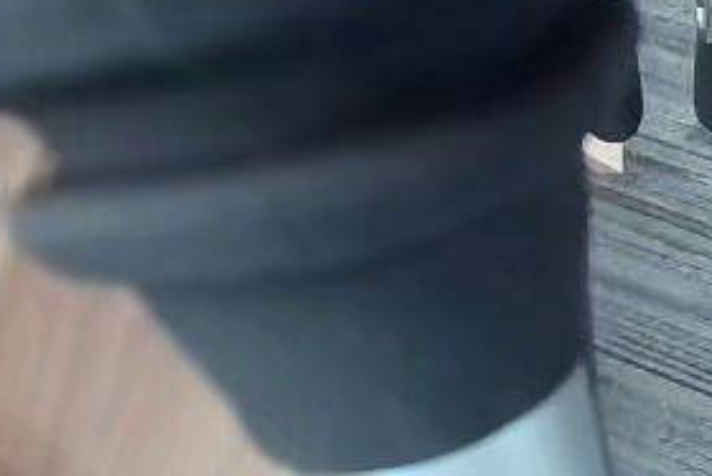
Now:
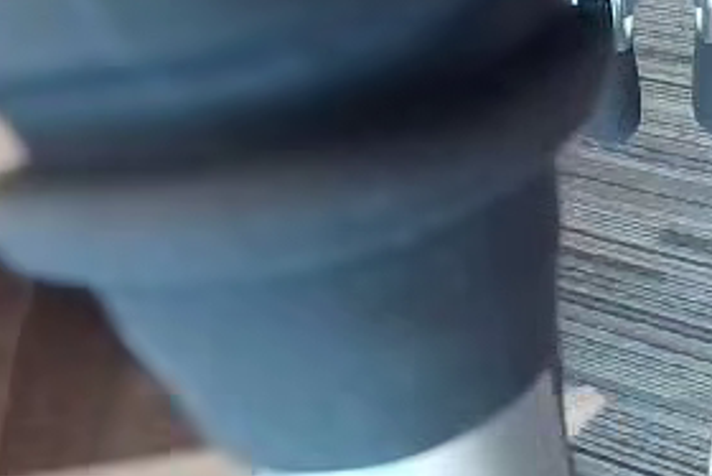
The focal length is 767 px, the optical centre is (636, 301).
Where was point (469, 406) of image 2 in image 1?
on the gripper
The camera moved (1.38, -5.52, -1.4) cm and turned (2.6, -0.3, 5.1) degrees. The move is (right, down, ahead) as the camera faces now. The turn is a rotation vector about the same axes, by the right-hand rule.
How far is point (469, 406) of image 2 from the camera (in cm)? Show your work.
Match in image 1: it moves with the camera, so can't triangulate
Estimated depth: about 5.3 cm
